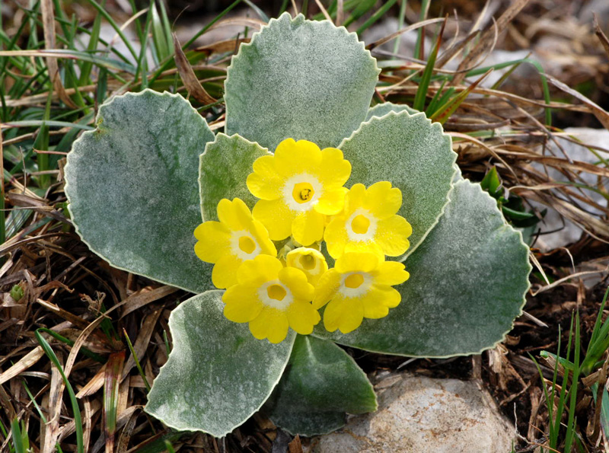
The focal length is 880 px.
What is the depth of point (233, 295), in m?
0.160
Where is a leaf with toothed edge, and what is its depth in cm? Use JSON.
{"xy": [454, 286], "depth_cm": 17.4}
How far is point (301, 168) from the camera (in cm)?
16.3
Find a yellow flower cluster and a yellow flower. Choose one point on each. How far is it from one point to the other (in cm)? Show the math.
Yellow flower cluster: pixel (300, 236), depth: about 16.1 cm
Yellow flower: pixel (298, 189), depth: about 16.4 cm
Offset across the image: about 0.9 cm
Depth offset = 16.4 - 16.1 = 0.3 cm
Straight-line distance = sqrt(offset across the image^2 + depth offset^2) = sqrt(0.9^2 + 0.3^2) = 0.9 cm
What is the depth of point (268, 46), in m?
0.177
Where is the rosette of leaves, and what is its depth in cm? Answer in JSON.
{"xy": [202, 170], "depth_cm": 16.6}
